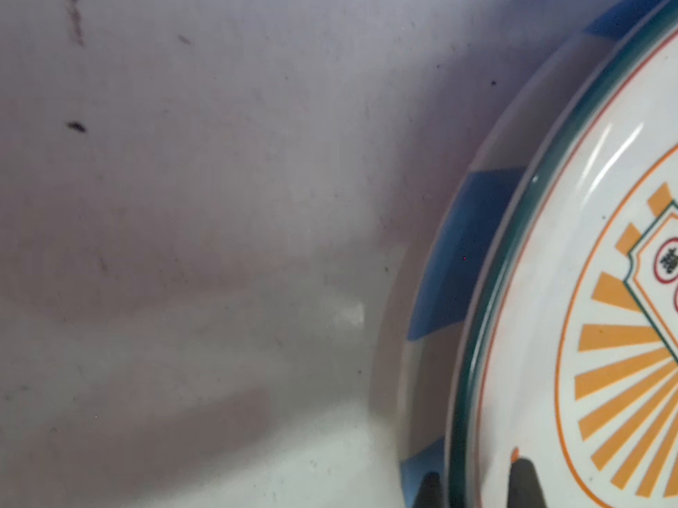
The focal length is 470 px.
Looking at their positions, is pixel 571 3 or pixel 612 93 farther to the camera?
pixel 571 3

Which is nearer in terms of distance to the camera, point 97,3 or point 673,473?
point 97,3

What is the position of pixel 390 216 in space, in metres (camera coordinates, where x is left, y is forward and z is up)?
(-0.013, 0.108, 0.008)

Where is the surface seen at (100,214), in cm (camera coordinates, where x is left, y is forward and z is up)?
(4.2, 9.9, 0.7)

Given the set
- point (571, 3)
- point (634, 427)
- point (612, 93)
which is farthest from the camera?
point (634, 427)

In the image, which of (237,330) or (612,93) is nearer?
(612,93)

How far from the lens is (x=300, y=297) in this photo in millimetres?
111

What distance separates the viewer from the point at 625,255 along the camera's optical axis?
0.10 m

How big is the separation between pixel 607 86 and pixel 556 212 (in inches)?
0.96

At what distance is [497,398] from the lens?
0.325 ft

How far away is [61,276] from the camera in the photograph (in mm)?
101

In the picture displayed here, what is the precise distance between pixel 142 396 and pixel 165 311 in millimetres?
18

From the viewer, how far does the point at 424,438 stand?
10.9cm

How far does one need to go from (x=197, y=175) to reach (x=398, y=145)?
41 mm

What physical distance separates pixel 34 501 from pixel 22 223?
5.5 centimetres

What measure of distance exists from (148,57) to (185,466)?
82 mm

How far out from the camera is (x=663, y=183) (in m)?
0.10

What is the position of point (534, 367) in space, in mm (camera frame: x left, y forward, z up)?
(-48, 107, -26)

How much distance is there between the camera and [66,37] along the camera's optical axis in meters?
0.09

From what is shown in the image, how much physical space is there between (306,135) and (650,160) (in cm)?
8.0

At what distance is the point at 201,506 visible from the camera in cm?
12.2

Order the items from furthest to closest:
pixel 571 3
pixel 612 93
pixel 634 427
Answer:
1. pixel 634 427
2. pixel 571 3
3. pixel 612 93

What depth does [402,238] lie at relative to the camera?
0.362 feet
